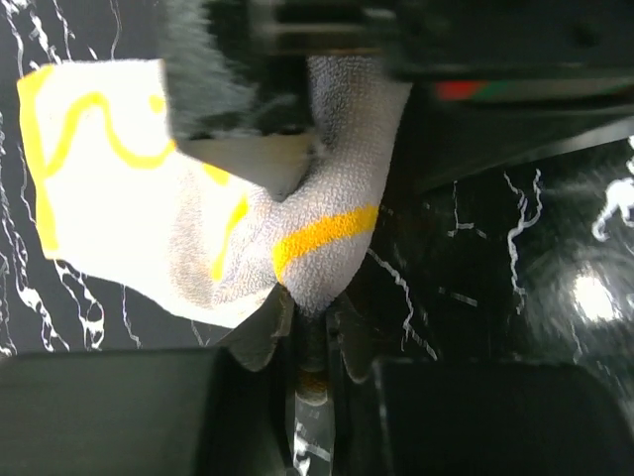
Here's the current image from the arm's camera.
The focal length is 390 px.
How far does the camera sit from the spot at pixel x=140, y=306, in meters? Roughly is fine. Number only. 0.23
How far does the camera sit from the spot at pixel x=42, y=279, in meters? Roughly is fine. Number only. 0.28
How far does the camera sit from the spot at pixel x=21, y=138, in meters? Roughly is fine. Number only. 0.29
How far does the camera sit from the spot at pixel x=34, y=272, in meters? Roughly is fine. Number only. 0.28
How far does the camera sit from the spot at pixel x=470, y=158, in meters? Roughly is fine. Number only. 0.12
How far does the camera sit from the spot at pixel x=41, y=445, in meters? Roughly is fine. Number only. 0.03
